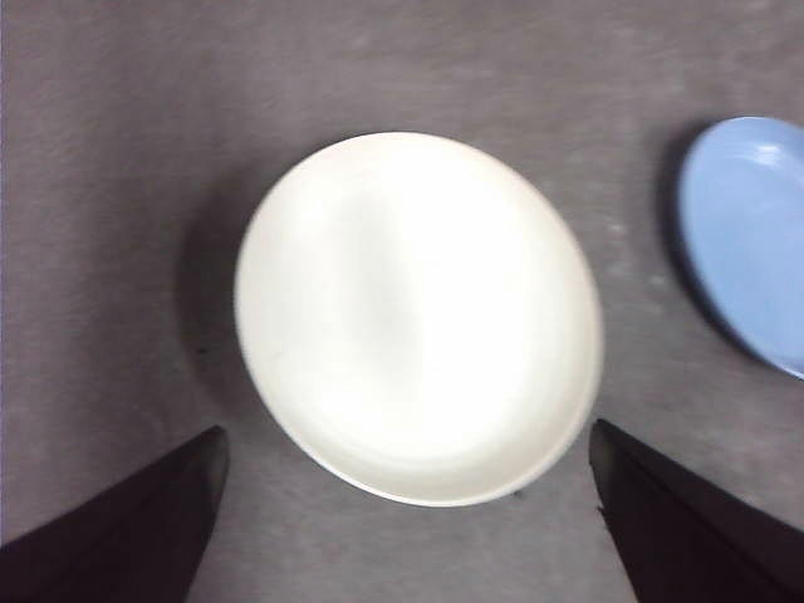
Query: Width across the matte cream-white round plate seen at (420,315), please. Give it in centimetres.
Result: 20.1 cm.
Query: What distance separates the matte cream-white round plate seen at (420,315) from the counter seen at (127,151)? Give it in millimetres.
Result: 178 mm.
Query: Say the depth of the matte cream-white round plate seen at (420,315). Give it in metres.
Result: 0.325 m.
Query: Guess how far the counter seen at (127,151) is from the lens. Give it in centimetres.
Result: 30.0 cm.
